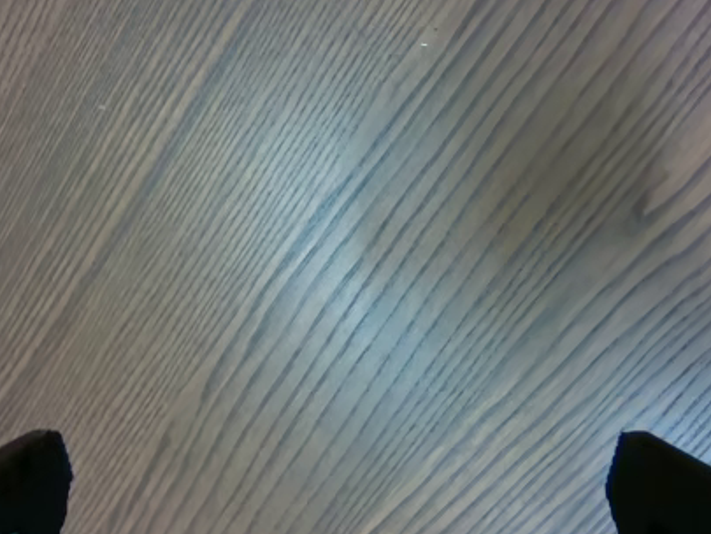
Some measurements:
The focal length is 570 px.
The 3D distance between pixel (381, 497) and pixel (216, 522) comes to 9.7 cm.
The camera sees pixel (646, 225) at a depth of 26.3 cm.
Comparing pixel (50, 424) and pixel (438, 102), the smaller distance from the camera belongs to pixel (438, 102).
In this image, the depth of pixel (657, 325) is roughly 27.0 cm.
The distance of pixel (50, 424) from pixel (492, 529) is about 25.6 cm.
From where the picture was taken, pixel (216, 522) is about 32.2 cm away.
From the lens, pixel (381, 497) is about 30.5 cm away.
